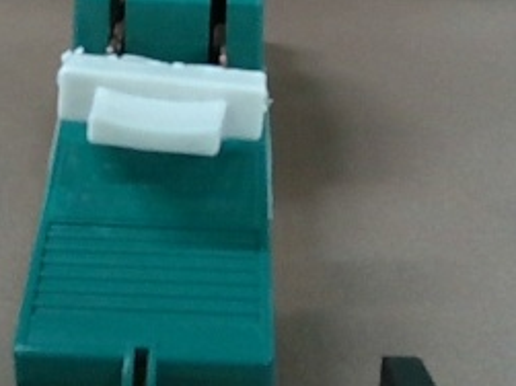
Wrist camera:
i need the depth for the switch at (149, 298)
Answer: 13.7 cm.
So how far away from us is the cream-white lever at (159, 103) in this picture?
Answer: 14.1 cm.
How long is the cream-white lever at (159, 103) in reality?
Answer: 3.8 cm.
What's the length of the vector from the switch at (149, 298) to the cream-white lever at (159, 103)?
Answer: 3.4 cm.
